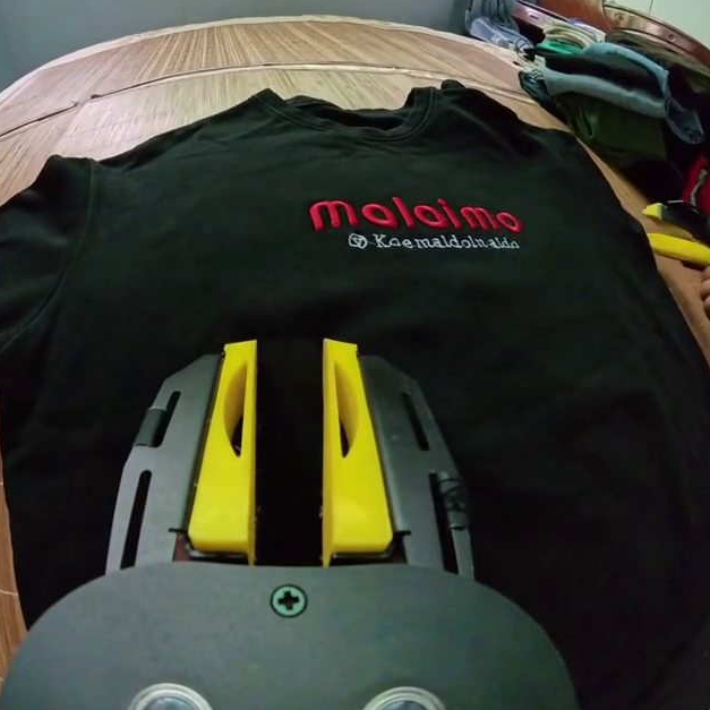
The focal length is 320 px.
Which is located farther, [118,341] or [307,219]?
[307,219]

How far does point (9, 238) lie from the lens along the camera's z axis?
209 mm

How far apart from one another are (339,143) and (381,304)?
25.5 cm

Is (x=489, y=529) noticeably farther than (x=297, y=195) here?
No

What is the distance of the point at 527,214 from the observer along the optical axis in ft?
1.197

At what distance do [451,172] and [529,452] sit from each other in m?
0.342

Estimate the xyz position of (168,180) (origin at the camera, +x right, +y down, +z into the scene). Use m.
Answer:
(-0.200, -0.198, 0.285)

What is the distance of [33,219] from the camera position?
0.748ft

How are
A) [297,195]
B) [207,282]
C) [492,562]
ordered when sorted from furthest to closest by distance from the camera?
1. [297,195]
2. [207,282]
3. [492,562]

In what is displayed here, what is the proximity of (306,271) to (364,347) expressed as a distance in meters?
0.080

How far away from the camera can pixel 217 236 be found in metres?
0.256

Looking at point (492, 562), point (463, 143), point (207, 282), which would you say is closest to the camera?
point (492, 562)

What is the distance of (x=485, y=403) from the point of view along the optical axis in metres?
0.228

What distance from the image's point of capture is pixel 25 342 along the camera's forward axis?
167 mm

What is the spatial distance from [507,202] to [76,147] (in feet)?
2.146

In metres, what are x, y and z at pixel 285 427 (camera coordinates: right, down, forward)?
(-0.042, 0.045, 0.192)

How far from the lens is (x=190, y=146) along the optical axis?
322mm

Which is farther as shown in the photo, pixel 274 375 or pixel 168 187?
pixel 168 187

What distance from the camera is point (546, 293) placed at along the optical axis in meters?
0.298

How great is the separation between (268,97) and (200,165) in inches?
7.81

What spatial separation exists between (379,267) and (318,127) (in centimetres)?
26.6

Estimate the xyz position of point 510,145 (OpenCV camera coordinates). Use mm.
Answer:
(283, -349, 457)

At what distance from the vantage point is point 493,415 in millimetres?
224
